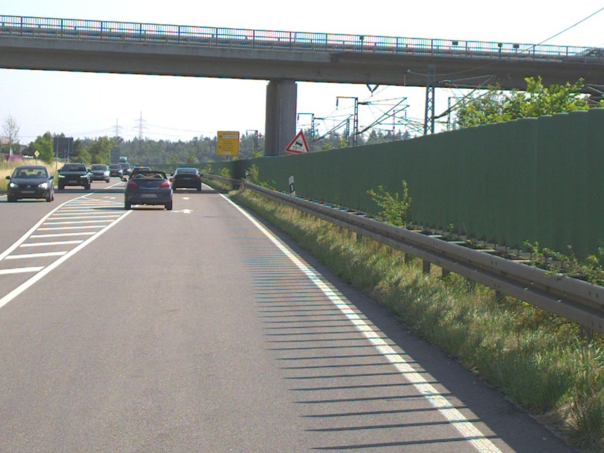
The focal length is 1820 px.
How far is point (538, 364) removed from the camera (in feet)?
42.6

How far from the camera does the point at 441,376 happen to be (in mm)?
13724

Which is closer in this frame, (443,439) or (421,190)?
(443,439)

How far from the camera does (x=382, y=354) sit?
15.4m

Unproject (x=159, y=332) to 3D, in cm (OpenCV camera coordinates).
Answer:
(-135, 100, 1719)

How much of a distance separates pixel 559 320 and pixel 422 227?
435 inches

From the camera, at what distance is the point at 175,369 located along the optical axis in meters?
13.9

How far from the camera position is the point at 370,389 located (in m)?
12.9

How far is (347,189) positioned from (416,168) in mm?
13470

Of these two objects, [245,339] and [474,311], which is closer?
[245,339]

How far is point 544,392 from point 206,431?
2.43m

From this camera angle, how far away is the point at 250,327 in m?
17.7

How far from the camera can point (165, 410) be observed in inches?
456

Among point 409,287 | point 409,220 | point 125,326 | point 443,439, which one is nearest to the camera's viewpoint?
point 443,439

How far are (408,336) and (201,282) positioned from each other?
25.5 feet

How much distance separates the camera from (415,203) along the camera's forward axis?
87.2 feet

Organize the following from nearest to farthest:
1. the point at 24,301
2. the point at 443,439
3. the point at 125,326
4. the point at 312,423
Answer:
1. the point at 443,439
2. the point at 312,423
3. the point at 125,326
4. the point at 24,301

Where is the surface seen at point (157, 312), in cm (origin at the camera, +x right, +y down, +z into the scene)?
(-154, 91, 1928)

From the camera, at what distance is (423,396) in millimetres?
12553

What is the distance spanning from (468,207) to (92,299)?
445 cm

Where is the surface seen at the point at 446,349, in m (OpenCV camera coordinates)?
(1.27, 1.08, 16.09)

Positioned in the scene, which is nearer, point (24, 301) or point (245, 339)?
point (245, 339)

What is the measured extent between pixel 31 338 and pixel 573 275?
487cm
